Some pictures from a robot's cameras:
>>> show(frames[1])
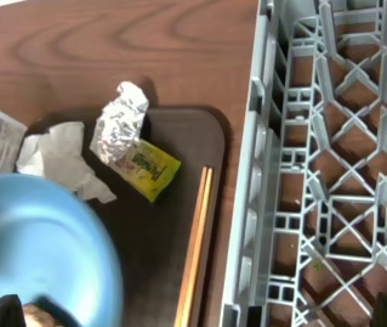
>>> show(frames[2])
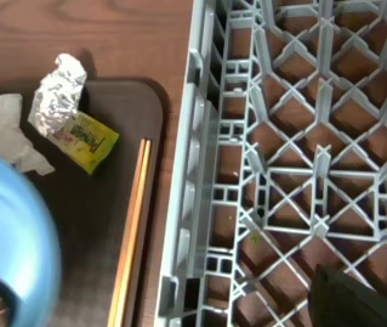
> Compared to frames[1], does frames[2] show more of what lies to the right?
Yes
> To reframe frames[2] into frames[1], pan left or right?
Left
